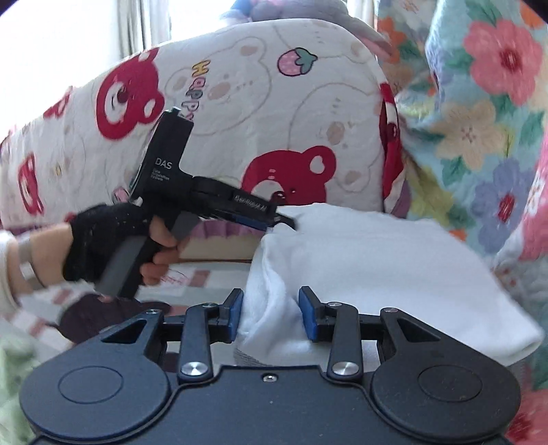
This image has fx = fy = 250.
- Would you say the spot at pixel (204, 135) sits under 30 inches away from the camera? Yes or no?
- Yes
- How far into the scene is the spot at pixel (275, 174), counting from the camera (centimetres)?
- ~51.8 centimetres
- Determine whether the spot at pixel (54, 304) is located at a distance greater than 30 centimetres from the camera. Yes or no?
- Yes
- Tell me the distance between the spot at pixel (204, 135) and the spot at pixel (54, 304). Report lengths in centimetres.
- ~58.3 centimetres
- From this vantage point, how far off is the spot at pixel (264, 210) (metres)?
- ~0.256 metres
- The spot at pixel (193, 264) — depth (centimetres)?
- ~63.6 centimetres
